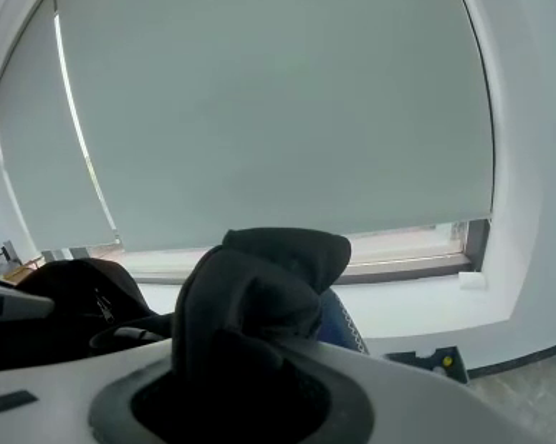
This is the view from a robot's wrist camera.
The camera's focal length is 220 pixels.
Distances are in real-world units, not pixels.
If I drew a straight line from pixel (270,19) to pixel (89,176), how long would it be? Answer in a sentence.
Measured point to point, pixel (270,19) and pixel (89,176) are 1098 mm apart.
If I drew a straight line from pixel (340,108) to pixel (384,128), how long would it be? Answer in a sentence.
Measured point to point, pixel (340,108) and pixel (384,128) are 142 mm apart.
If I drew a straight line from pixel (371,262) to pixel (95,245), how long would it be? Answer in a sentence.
Measured point to point, pixel (371,262) and pixel (95,245) are 1557 mm apart.
